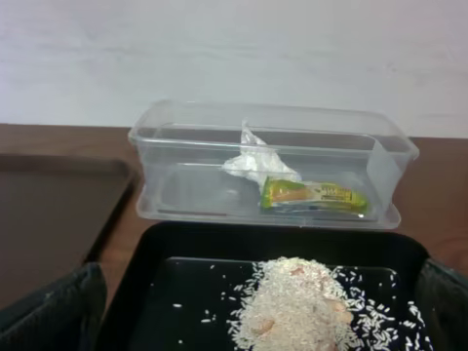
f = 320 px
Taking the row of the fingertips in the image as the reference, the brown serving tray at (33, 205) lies above it.
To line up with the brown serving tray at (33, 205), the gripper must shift left.
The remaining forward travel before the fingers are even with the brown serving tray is 26.0 centimetres.
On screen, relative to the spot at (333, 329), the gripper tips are higher.
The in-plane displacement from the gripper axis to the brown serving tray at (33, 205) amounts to 27.2 centimetres left and 12.3 centimetres down.
